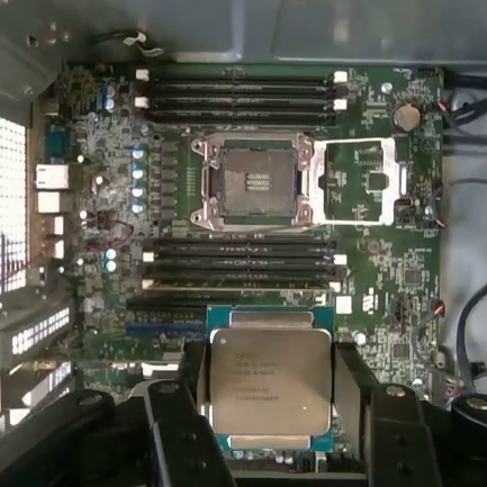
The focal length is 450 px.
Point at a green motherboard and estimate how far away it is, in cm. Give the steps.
Location: (269, 186)
Opposite edges: (77, 231), (440, 230)
Apparent size = √((440 − 77)² + (231 − 230)²) = 363 px
Real size ≈ 28.3 cm
Distance from the camera = focal length × real size / apparent size = 450 × 28.3 / 363 = 35.1 cm
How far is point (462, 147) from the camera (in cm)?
36.2
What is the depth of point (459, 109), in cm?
35.5
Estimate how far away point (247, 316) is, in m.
0.160
